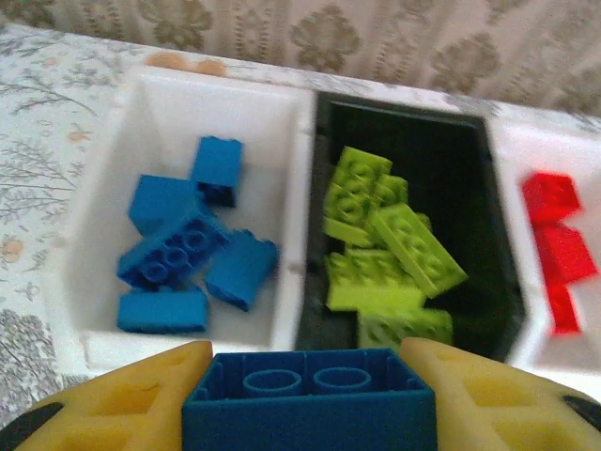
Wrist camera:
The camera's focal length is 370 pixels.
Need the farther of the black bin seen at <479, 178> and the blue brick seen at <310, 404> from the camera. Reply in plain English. It would be the black bin.
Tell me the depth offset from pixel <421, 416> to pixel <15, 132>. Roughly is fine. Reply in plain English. by 9 inches
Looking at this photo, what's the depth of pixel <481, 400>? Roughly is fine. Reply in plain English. Looks like 3 inches.
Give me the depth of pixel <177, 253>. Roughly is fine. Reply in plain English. Estimated at 9 inches.
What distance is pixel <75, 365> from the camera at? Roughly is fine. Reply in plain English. About 7 inches.
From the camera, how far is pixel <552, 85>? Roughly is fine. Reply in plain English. Around 15 inches.
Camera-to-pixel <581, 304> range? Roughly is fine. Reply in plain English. Its depth is about 11 inches.
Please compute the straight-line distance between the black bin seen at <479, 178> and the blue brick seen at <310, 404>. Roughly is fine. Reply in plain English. That's roughly 8 inches.
